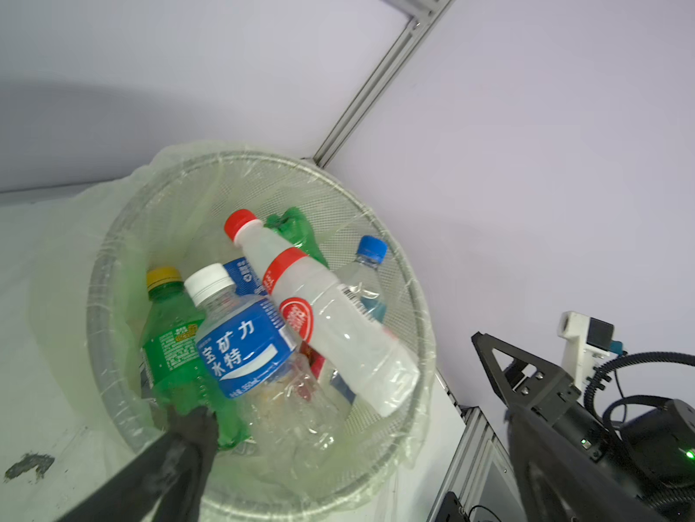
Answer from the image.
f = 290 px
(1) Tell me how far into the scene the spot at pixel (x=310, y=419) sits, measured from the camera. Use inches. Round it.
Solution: Approximately 9 in.
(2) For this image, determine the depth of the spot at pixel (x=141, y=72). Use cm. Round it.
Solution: 35 cm or so.
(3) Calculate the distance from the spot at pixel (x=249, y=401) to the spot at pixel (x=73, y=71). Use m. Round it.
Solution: About 0.37 m, straight-line.
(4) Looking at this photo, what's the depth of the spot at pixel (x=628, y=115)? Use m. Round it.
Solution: That's 0.40 m.
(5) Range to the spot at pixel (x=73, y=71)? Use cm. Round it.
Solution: Its depth is about 32 cm.
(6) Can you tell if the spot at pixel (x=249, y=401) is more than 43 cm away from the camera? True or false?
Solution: false
